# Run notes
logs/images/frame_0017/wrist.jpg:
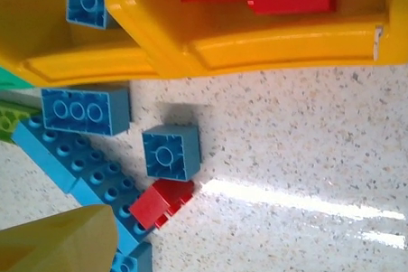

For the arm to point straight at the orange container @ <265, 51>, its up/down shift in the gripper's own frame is 1.2 cm up.
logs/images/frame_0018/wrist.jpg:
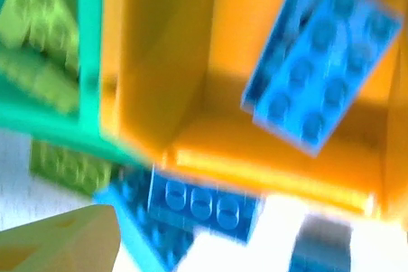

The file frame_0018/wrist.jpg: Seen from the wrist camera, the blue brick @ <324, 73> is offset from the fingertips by 2.5 cm right.
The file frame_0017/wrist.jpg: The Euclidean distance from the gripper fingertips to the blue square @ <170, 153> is 14.9 cm.
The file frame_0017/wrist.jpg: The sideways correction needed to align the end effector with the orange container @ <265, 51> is 0.2 cm right.
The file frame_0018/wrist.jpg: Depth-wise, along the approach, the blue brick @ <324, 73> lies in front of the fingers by 6.0 cm.
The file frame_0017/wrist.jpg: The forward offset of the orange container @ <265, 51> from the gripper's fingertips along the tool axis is 9.9 cm.
